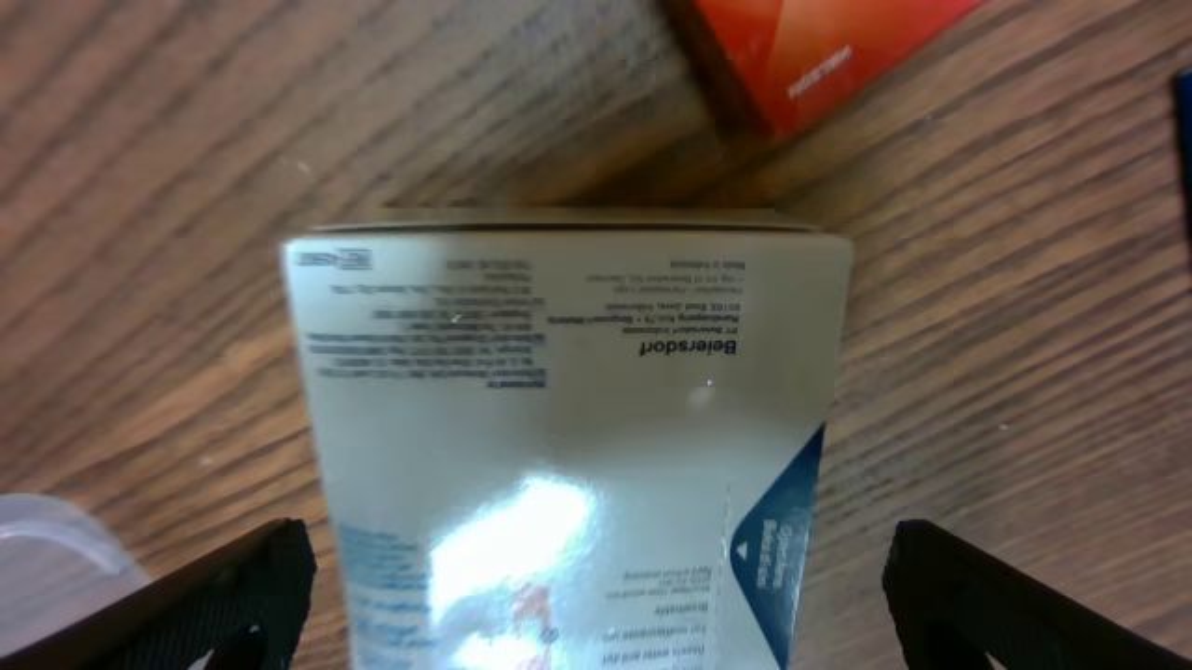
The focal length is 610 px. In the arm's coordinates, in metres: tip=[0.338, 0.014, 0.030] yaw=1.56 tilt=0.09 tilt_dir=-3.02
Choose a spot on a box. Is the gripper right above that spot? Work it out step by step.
Box: pixel (557, 464)
Where the gripper would land: (589, 539)
Offset right in the picture ≈ -0.005 m
Offset up in the picture ≈ 0.014 m
Picture right, in the arm's axes = (cos(yaw), sin(yaw)) = (cos(1.56), sin(1.56)) = (0.011, 1.000)
Picture up, in the arm's axes = (-sin(yaw), cos(yaw)) = (-1.000, 0.011)
Move = offset right · picture right + offset up · picture up = -0.005 · (0.011, 1.000) + 0.014 · (-1.000, 0.011) = (-0.014, -0.005) m
Target = tip + move = (0.338, 0.014) + (-0.014, -0.005) = (0.324, 0.009) m
Distance to move = √((-0.014)² + (-0.005)²) = 0.015 m
Lined up (within 0.02 m)? 0.015 < 0.02, so yes
